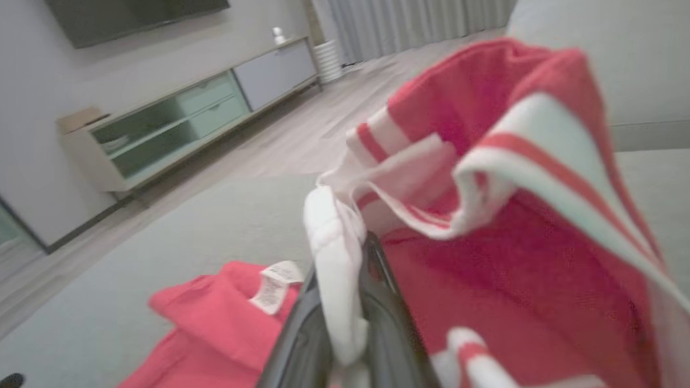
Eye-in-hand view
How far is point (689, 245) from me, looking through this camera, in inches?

6.5in

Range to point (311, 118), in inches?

92.0in

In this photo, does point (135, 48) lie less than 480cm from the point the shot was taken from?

Yes

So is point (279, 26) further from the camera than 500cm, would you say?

No

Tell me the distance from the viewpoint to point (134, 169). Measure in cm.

180.1cm

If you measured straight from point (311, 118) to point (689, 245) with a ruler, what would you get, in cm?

228.3cm

